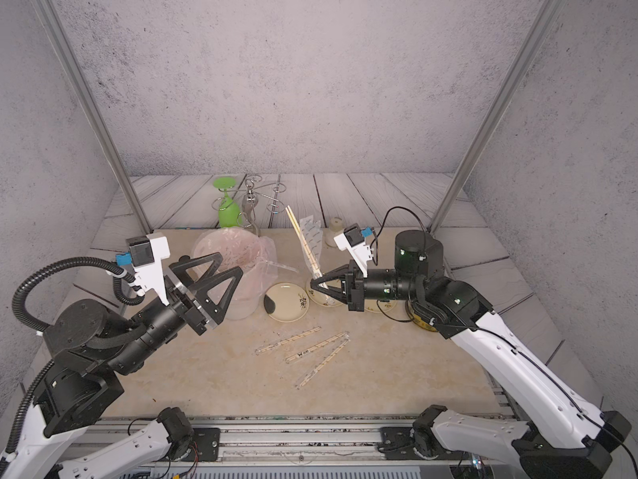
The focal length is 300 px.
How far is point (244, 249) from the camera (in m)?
0.856
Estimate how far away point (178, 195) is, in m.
1.153
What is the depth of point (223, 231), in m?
0.901
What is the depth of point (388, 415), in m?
0.812
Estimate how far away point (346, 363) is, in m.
0.883
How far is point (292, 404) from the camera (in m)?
0.810
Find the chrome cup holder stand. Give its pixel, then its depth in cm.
(251, 193), 92.6 cm
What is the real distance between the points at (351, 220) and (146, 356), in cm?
102.3
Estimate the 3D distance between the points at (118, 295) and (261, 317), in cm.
63.0
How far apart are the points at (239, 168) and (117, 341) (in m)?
0.824
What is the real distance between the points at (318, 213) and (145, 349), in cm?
93.6
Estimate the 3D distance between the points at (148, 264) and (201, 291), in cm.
7.5
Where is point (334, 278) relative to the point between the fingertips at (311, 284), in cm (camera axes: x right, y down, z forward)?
3.9, -1.4, -3.3
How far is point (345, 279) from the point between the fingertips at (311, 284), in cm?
7.5
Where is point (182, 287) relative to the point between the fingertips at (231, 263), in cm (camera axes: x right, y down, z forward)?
-6.0, 3.1, -4.7
